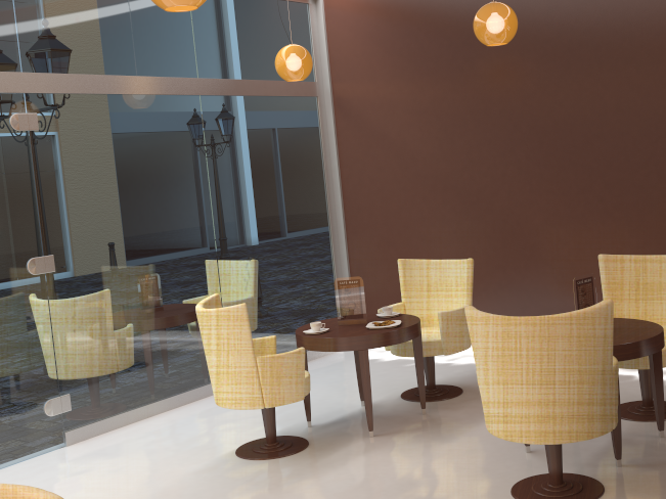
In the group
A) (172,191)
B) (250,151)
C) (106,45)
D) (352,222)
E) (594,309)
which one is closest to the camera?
(594,309)

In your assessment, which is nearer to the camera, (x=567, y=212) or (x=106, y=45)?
(x=106, y=45)

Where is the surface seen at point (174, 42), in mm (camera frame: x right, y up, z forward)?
(-1291, 1690, 7420)

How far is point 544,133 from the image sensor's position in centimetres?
745

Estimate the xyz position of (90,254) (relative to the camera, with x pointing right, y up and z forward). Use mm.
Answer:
(-1776, -31, 6759)

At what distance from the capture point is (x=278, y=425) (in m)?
6.51

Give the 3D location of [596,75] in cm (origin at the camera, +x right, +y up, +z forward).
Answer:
(209, 138, 705)

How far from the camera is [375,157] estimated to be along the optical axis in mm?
8634

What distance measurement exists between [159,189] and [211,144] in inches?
27.5

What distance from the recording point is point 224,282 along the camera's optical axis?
780cm

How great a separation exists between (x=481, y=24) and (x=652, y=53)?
1620mm

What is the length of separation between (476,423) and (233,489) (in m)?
1.71

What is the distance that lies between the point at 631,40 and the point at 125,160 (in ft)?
13.1

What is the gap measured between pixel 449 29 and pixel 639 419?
12.7ft

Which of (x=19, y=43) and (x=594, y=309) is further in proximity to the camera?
(x=19, y=43)

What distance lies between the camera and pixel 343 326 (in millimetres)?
6329

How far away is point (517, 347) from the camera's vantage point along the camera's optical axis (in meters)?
4.31

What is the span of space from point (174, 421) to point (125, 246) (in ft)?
4.51

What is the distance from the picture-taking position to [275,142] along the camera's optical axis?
834cm

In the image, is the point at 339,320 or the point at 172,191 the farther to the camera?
the point at 172,191

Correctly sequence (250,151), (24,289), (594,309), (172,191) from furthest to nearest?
(250,151)
(172,191)
(24,289)
(594,309)

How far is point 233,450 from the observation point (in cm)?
604

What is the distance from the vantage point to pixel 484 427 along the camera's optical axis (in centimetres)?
592
